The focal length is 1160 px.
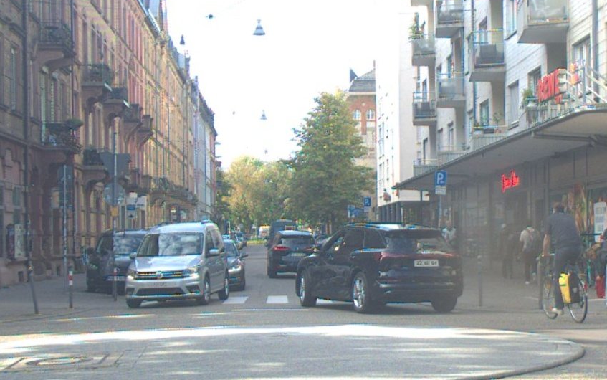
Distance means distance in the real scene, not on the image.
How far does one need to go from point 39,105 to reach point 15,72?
268 cm

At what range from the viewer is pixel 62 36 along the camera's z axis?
43579mm

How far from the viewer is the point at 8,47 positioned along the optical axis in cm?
3730

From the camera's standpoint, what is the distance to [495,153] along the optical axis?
1345 inches

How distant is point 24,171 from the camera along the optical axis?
130 ft

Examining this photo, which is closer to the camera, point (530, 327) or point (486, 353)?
point (486, 353)

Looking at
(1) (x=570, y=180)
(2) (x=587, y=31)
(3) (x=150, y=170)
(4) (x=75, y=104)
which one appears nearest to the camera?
(2) (x=587, y=31)

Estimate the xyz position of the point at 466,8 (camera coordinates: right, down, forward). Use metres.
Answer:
(6.32, -6.66, 44.54)

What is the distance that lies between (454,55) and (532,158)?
13.2 metres

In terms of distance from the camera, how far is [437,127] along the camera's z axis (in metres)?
55.7

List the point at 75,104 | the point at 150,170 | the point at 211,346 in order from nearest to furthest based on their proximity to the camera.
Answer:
the point at 211,346 → the point at 75,104 → the point at 150,170

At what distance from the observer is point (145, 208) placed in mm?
75633

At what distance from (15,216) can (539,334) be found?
2621cm

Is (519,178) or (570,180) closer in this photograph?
(570,180)

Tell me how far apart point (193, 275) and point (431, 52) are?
30479 mm

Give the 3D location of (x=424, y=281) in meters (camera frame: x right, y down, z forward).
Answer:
(2.17, 1.56, 20.63)

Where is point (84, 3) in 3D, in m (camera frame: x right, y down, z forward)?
(-9.91, -8.01, 53.27)

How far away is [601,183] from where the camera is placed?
92.3 ft

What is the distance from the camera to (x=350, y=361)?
11.8 m

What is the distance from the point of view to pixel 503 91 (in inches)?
1563

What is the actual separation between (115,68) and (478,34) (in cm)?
2655

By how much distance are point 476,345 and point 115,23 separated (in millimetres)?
53062

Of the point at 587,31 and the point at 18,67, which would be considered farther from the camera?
the point at 18,67
